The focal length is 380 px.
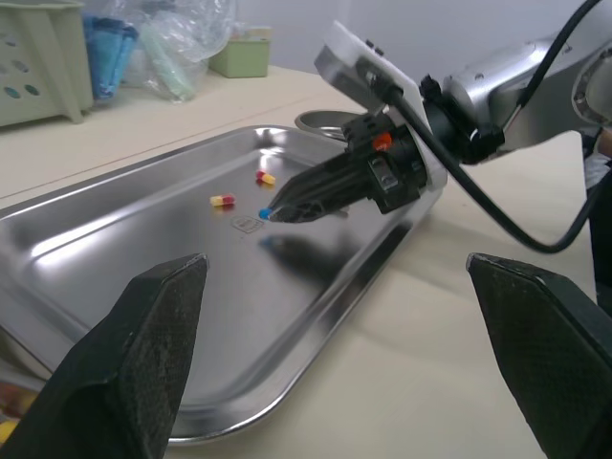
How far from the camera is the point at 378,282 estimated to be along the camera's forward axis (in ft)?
0.746

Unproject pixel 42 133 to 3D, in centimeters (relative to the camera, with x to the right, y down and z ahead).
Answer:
(-27.1, -9.6, 37.9)

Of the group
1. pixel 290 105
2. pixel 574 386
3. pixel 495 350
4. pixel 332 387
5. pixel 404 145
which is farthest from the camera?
pixel 290 105

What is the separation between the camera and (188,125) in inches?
17.51

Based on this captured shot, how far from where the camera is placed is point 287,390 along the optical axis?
0.462 ft

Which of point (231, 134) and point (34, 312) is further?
point (231, 134)

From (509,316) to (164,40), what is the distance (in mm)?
596

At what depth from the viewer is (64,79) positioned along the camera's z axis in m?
0.394

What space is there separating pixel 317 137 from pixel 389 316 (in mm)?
236

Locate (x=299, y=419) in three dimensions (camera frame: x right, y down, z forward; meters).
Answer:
(-0.003, 0.077, 0.150)

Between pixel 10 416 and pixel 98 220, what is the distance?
5.93 inches

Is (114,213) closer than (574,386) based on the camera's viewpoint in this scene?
No

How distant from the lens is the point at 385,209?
0.226 meters

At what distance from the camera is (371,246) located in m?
0.257

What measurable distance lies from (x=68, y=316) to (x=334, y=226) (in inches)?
6.94

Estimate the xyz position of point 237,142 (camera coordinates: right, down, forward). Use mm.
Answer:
(-70, -84, 373)

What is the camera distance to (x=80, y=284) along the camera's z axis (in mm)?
206

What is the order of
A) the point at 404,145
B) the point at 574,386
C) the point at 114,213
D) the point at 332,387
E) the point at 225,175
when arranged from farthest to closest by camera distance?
1. the point at 225,175
2. the point at 114,213
3. the point at 404,145
4. the point at 332,387
5. the point at 574,386

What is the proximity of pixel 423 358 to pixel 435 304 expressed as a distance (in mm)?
42

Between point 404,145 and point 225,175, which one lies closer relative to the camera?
point 404,145

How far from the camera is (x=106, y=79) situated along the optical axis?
0.456 metres

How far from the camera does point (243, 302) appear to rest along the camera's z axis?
20.6 centimetres

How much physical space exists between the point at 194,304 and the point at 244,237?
0.563 ft
